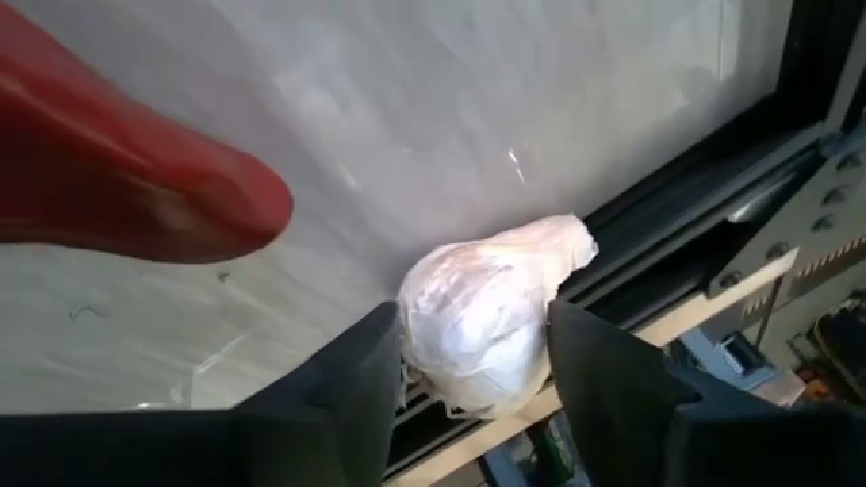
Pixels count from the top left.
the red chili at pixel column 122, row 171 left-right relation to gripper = Left.
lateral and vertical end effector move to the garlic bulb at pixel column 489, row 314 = 0.000 m to the right, 0.006 m up.
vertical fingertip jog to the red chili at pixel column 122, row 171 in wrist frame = 0.045 m up.
